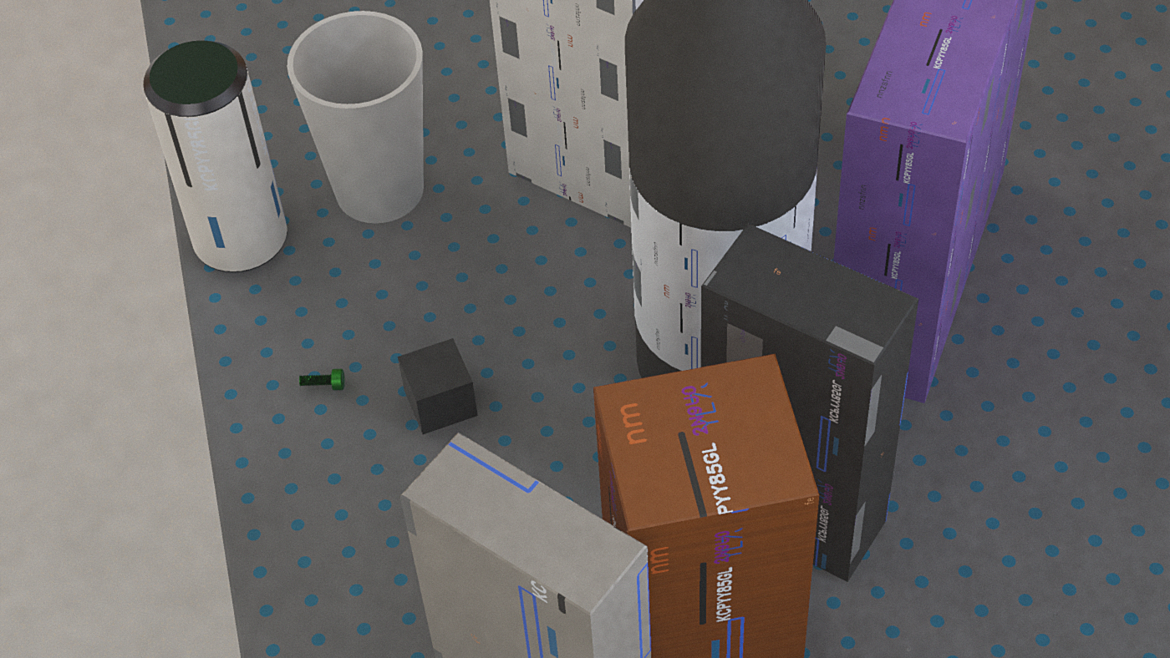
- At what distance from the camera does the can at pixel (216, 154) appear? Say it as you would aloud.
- forty-one inches
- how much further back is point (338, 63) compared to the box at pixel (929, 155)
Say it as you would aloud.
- eight inches
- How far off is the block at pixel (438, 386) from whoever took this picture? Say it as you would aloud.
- forty inches
